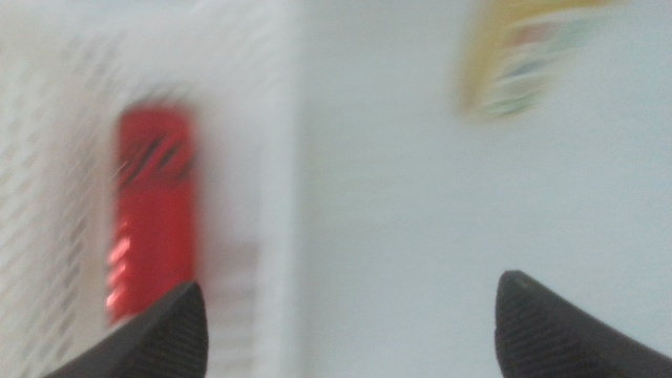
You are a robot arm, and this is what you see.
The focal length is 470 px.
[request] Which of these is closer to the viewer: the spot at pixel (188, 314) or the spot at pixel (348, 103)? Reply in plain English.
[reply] the spot at pixel (188, 314)
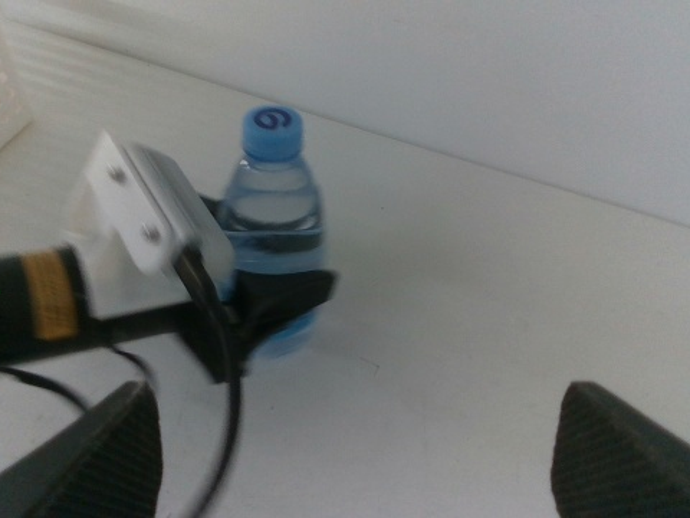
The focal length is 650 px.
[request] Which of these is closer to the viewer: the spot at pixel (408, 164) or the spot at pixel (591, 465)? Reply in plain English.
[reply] the spot at pixel (591, 465)
